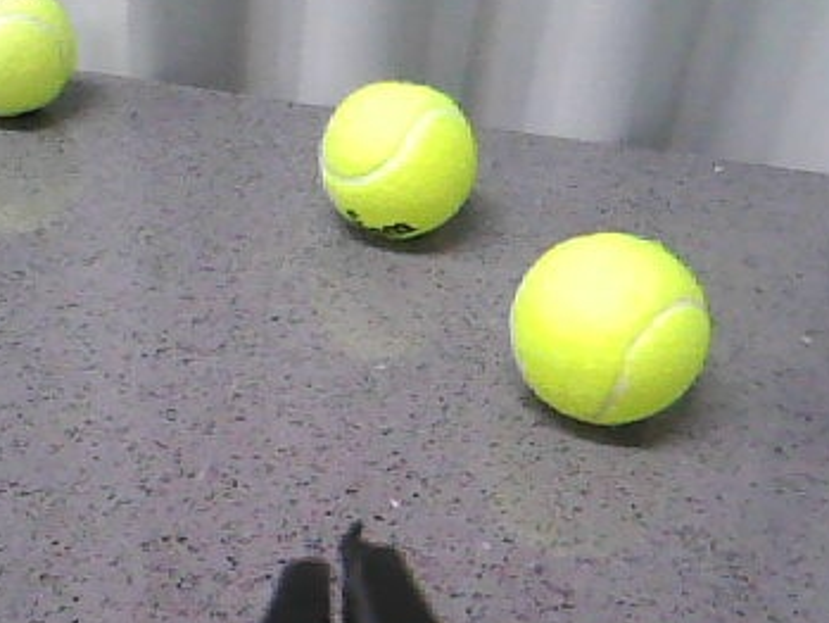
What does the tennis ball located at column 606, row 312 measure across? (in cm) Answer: 6.5 centimetres
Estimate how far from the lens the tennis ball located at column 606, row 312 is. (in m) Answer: 0.384 metres
